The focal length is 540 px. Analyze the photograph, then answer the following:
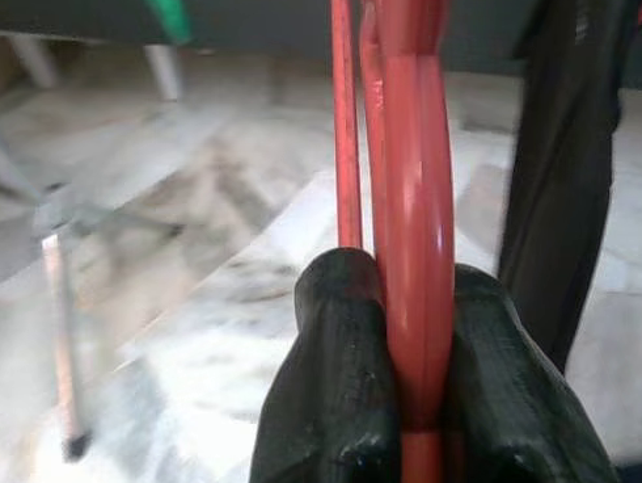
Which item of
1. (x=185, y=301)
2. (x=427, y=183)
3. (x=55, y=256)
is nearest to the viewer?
(x=427, y=183)

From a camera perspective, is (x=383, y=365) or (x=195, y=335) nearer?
(x=383, y=365)

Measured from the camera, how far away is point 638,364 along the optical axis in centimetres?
84.3

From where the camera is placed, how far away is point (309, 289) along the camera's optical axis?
3.03 inches

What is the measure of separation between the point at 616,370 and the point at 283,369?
3.049 ft

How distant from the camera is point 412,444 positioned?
66 mm

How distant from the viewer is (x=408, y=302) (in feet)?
0.208

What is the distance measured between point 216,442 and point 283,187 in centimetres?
54.6

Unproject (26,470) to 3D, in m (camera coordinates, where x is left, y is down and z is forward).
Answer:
(0.432, 0.337, 0.814)

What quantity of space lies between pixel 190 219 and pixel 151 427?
0.428 metres

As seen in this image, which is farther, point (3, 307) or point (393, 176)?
point (3, 307)

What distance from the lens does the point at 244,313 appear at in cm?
95.3

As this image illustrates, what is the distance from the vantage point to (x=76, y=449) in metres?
0.817

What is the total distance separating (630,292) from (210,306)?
751 millimetres

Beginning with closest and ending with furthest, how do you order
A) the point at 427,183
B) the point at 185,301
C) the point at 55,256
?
the point at 427,183, the point at 55,256, the point at 185,301

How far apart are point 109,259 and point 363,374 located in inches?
42.52

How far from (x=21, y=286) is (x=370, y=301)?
43.93 inches

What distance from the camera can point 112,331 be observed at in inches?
37.48

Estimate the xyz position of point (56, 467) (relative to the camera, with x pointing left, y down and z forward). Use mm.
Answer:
(388, 333, 812)

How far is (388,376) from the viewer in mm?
62

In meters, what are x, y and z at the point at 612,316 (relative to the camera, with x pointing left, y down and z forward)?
(-0.503, 0.131, 0.893)

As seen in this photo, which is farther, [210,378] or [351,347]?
[210,378]

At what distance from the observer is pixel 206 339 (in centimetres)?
92.4
